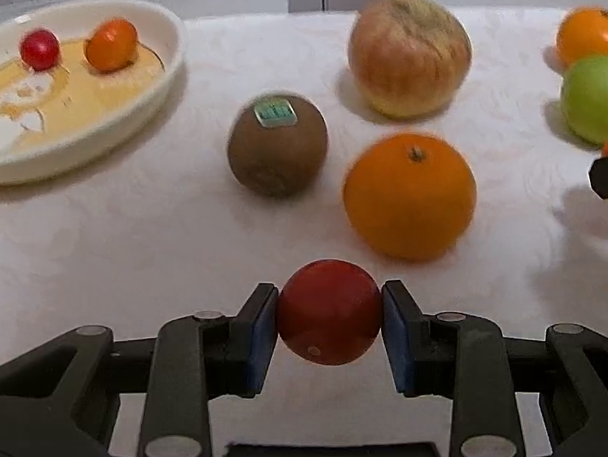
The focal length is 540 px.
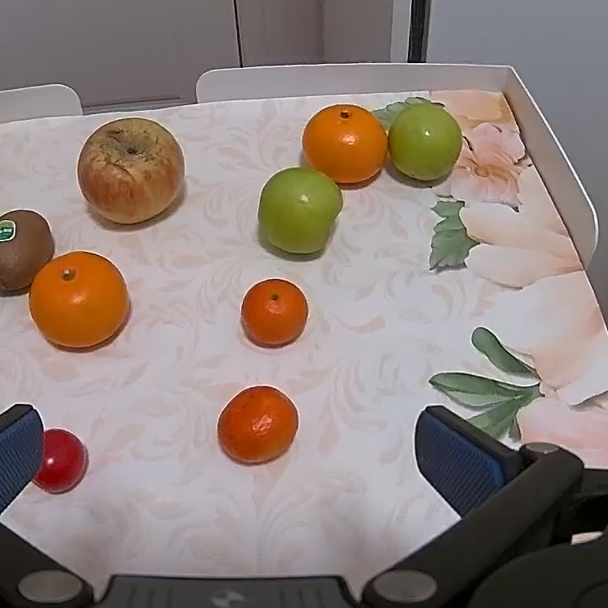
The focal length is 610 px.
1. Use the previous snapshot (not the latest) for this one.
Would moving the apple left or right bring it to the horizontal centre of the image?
left
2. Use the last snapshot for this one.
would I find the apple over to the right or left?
left
